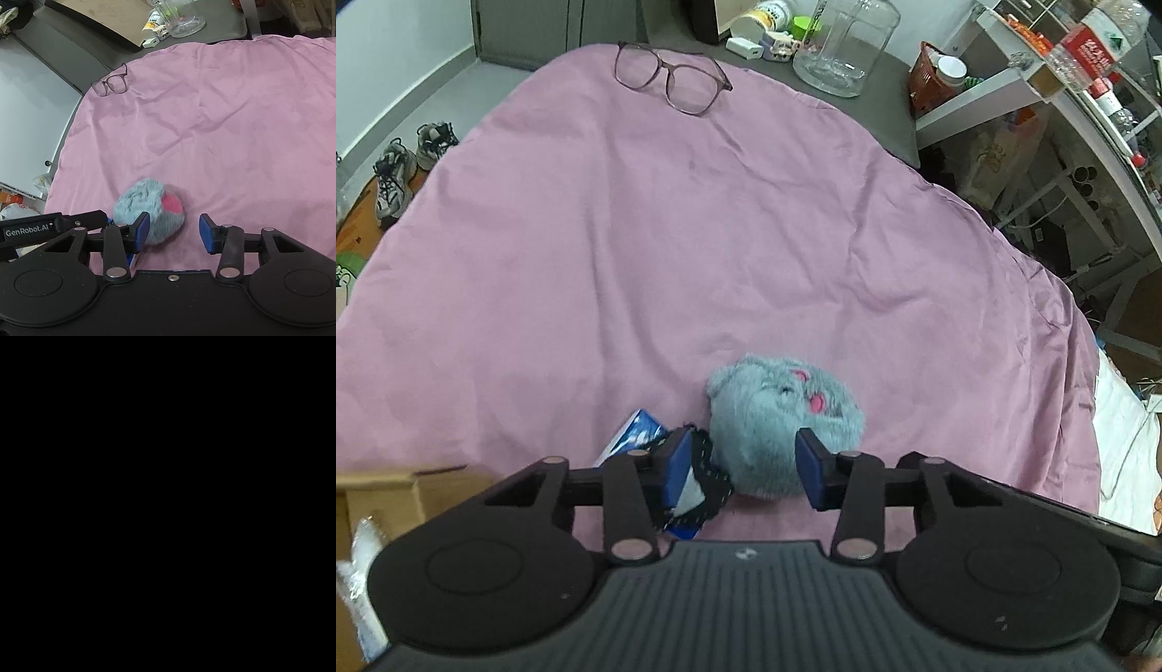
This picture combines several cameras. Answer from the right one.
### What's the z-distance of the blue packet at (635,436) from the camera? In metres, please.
0.210 m

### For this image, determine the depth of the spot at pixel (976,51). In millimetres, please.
506 mm

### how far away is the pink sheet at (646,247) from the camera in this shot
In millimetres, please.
278 mm

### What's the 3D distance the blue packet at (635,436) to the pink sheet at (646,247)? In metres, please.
0.143 m

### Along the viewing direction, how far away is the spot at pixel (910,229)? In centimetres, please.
36.6 cm

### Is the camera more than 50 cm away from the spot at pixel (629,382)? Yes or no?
No

